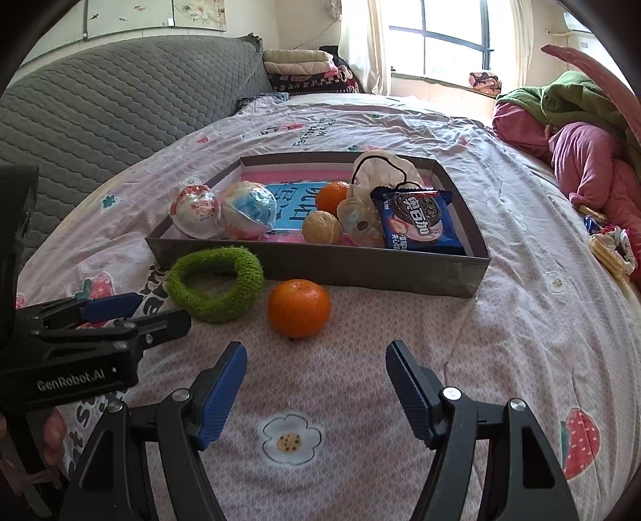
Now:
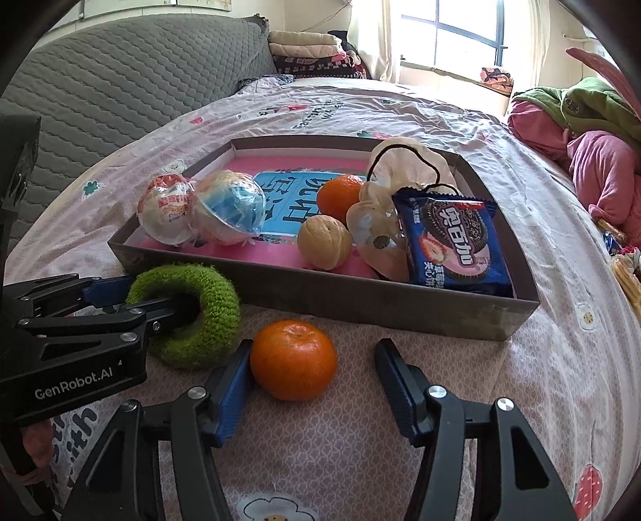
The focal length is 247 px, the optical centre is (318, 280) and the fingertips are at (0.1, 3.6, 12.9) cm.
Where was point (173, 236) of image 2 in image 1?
[203, 232]
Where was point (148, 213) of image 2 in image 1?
[181, 214]
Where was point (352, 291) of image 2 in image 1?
[342, 259]
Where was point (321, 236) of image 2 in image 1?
[319, 224]
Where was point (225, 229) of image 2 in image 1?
[248, 223]
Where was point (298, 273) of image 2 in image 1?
[303, 246]
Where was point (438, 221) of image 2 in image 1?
[402, 207]
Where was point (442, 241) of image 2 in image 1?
[405, 220]
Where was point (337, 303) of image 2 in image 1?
[332, 268]
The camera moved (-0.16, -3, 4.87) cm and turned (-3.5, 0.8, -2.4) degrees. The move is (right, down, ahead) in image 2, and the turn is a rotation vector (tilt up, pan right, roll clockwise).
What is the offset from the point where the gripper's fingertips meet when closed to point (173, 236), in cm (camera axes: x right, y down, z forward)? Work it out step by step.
In image 1: (203, 232)
Lens distortion: too large to triangulate
Depth ≈ 15.7 cm
Right of the camera ≈ -10.6 cm
Down from the camera ≈ -3.2 cm
From the fingertips = (right, down, depth) - fingertips = (-10.6, -3.2, 15.7) - (0.1, 3.6, 12.9) = (-10.7, -6.8, 2.8) cm
Between the fingers? no
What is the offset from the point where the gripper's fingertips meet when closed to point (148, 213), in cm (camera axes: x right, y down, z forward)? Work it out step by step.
In image 1: (181, 214)
Lens distortion: too large to triangulate
Depth ≈ 14.8 cm
Right of the camera ≈ -12.8 cm
Down from the camera ≈ -5.1 cm
From the fingertips = (right, down, depth) - fingertips = (-12.8, -5.1, 14.8) - (0.1, 3.6, 12.9) = (-12.9, -8.7, 1.9) cm
Between the fingers? no
